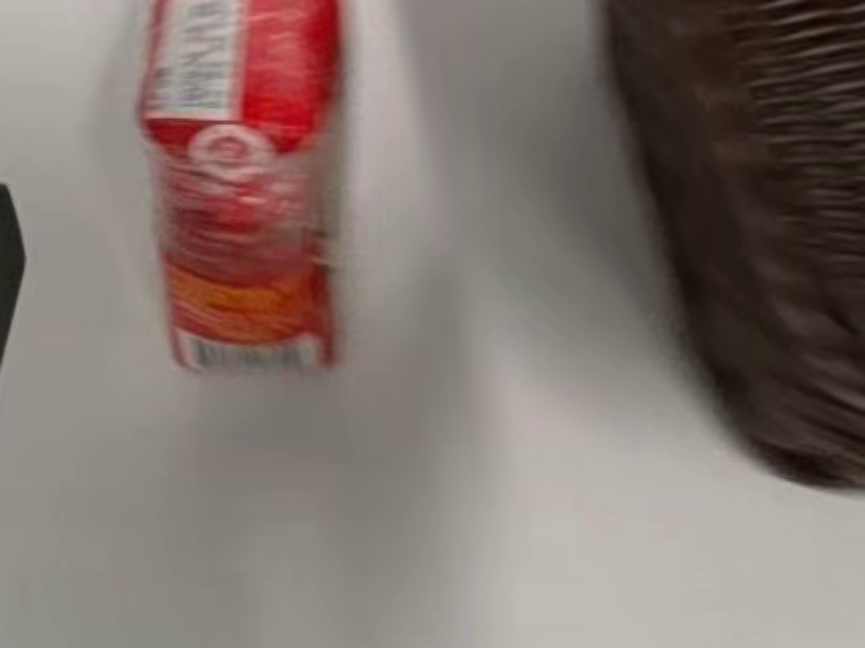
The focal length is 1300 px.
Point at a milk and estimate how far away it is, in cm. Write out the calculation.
Pixel: (241, 127)
Opposite edges: (143, 133), (333, 137)
Size in the image = √((333 - 143)² + (137 - 133)²) = 190 px
True size ≈ 3.1 cm
Distance = focal length × true size / size in the image = 1300 × 3.1 / 190 = 21.2 cm
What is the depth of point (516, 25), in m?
0.340
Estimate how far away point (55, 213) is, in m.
0.299
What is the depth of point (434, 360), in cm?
28.7
